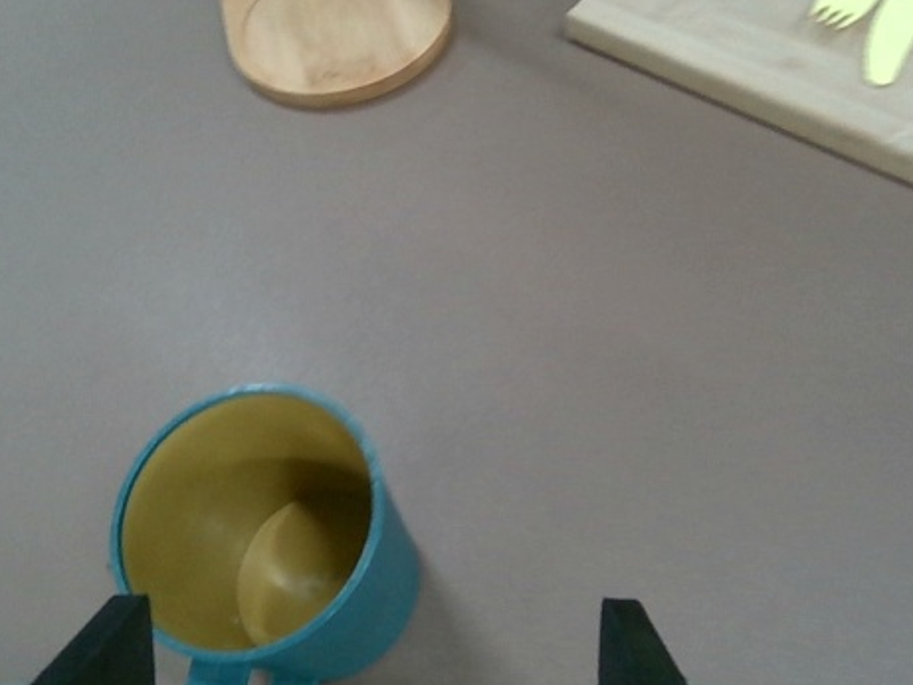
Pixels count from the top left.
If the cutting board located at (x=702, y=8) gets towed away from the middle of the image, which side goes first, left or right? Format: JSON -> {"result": "right"}
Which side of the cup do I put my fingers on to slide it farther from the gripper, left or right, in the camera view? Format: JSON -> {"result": "right"}
